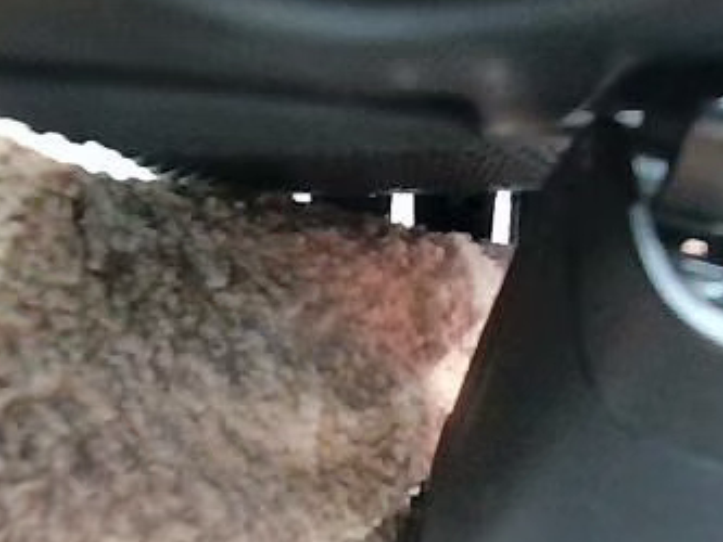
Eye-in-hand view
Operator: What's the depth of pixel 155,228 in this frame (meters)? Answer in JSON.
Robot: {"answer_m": 0.08}
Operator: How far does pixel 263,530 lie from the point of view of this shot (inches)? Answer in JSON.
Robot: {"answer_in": 3}
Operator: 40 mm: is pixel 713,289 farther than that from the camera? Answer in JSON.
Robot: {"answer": true}
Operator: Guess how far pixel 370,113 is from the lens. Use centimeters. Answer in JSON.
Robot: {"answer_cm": 6}
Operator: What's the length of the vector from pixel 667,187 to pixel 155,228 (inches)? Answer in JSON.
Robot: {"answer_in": 2}
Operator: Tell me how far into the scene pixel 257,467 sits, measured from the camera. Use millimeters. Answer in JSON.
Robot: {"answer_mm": 78}
